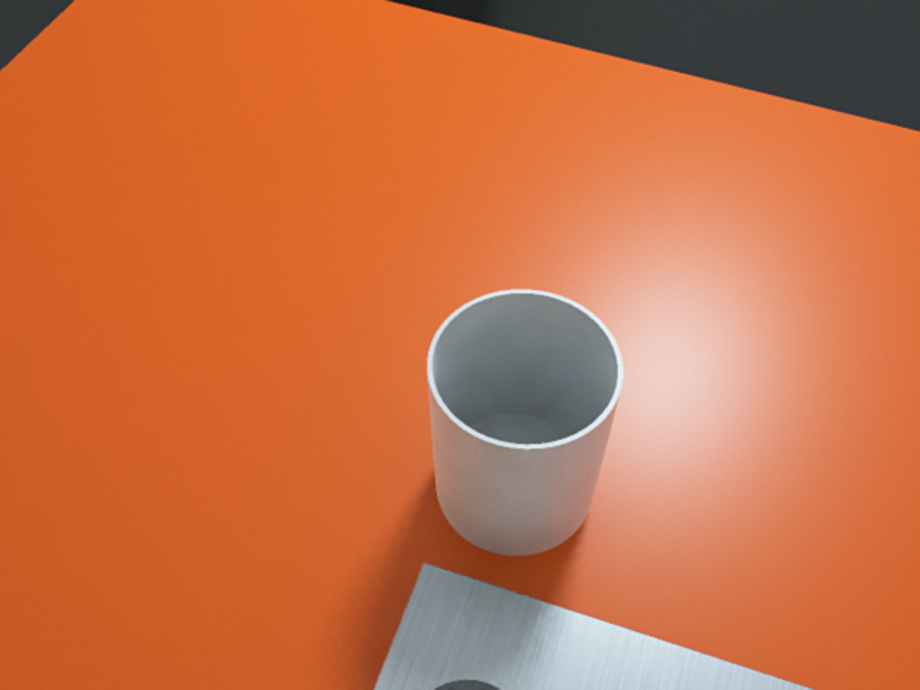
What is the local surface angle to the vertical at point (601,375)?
1°
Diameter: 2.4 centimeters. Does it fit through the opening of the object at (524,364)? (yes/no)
yes
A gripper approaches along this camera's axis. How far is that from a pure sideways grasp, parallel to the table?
53°
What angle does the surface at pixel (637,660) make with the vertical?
90°
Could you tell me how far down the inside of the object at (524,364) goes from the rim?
5.9 centimeters
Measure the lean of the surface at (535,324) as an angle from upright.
1°
